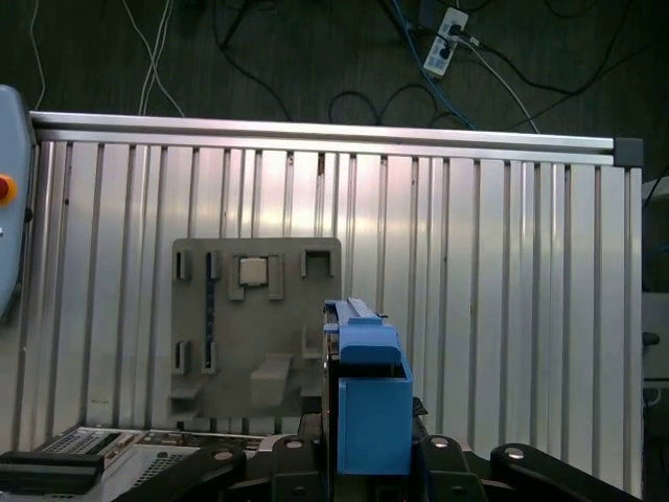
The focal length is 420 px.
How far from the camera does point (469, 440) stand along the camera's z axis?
0.513 m

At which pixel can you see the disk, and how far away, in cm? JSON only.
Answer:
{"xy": [368, 392], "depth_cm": 11.3}

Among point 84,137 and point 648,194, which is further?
point 648,194

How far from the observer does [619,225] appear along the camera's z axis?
21.02 inches

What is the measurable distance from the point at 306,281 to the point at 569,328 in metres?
0.339

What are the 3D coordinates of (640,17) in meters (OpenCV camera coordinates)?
(1.080, -0.836, 1.441)

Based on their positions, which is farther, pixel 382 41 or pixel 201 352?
pixel 382 41

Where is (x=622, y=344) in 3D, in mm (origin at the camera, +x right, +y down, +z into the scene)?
(372, 114, 525)

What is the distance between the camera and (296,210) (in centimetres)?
52.5

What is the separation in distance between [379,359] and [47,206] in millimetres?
555

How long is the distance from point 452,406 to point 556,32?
4.820 feet

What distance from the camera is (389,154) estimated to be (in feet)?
1.746

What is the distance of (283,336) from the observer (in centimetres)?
50.7

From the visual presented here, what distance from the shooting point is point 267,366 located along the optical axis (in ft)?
1.407

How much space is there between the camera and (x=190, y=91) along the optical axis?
4.523 ft

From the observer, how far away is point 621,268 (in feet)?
1.741

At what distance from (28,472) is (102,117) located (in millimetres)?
401

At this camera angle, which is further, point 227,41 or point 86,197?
point 227,41
